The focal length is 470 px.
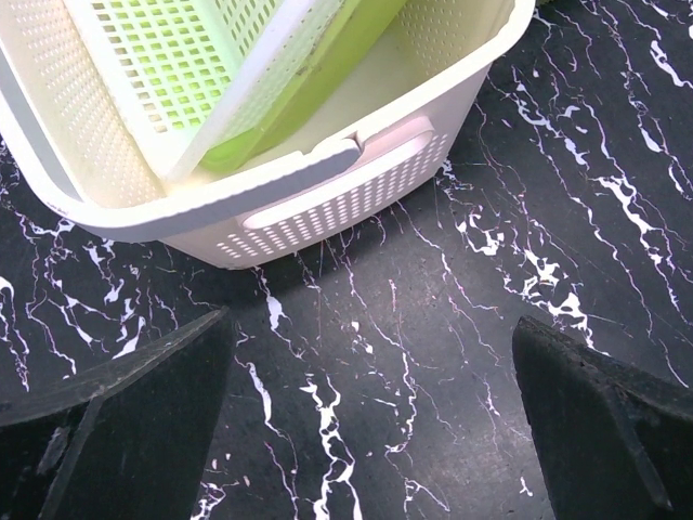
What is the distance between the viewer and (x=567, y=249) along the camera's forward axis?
0.393 m

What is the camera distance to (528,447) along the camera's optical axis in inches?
14.27

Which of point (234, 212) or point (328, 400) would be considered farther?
point (328, 400)

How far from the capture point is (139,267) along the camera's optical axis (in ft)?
1.345

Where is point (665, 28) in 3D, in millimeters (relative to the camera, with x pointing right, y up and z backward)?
(310, 225, -432)

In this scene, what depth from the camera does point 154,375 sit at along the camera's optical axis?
0.096 metres

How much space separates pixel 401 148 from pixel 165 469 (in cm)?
20.9

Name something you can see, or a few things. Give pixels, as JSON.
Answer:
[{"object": "cream perforated basket", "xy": [339, 206]}]

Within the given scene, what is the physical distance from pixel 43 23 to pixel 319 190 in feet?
0.760

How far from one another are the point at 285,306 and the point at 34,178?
214mm

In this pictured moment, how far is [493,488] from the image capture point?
1.174 feet

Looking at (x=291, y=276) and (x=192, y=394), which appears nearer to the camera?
(x=192, y=394)

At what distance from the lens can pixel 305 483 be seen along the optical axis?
367mm

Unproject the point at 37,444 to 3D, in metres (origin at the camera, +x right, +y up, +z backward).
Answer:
(-0.040, -0.024, -0.063)

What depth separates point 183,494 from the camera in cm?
11.2

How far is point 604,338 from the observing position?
1.235 feet

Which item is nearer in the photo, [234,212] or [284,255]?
[234,212]

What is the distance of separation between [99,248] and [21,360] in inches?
4.27
